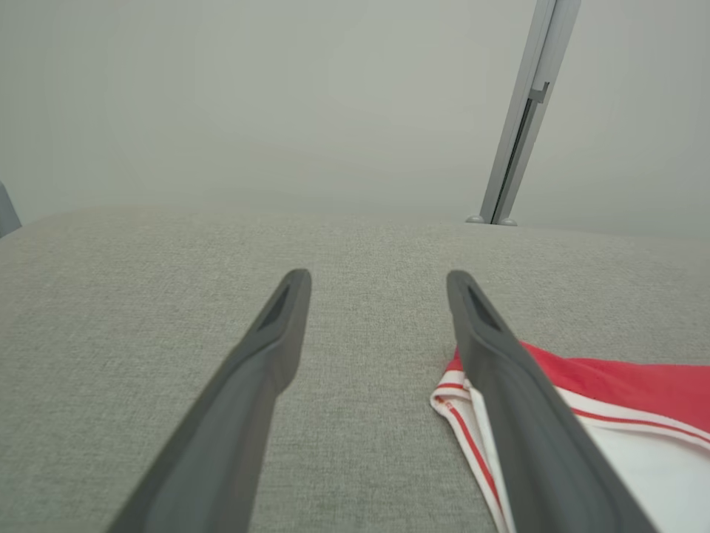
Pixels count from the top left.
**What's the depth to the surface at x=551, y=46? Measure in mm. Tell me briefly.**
Somewhere near 548 mm.

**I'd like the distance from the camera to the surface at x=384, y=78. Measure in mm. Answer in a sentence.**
The camera is 598 mm from the surface at x=384, y=78.

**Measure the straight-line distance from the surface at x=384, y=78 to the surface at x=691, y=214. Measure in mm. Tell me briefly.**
Around 697 mm, point to point.

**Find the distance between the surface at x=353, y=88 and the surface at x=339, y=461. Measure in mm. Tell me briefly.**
About 585 mm, straight-line.

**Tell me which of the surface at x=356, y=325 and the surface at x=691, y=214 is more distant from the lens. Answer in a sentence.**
The surface at x=691, y=214 is further.

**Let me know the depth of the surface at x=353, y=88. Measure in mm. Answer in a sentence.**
It's 610 mm away.

